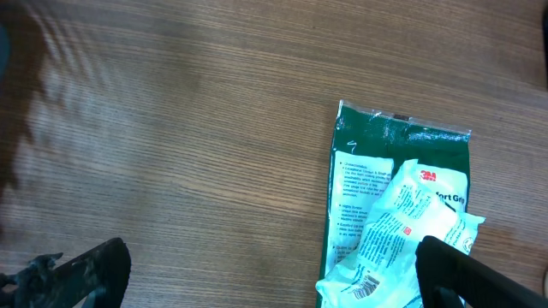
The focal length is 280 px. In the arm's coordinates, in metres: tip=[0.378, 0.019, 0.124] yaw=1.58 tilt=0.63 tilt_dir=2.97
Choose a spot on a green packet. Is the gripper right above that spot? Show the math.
Green packet: at (381, 138)
Where the gripper would land: (251, 222)
Gap right in the picture ≈ 0.115 m
Gap up in the picture ≈ 0.074 m
Picture right, in the arm's axes = (cos(yaw), sin(yaw)) = (cos(1.58), sin(1.58)) = (-0.009, 1.000)
Picture up, in the arm's axes = (-sin(yaw), cos(yaw)) = (-1.000, -0.009)
Move = gap right × picture right + gap up × picture up = 0.115 × (-0.009, 1.000) + 0.074 × (-1.000, -0.009) = (-0.075, 0.114) m
New position = tip + move = (0.378, 0.019) + (-0.075, 0.114) = (0.303, 0.133) m
Length of the move = √((-0.075)² + 0.114²) = 0.136 m
Lined up (within 0.02 m)? 0.136 ≥ 0.02, so no
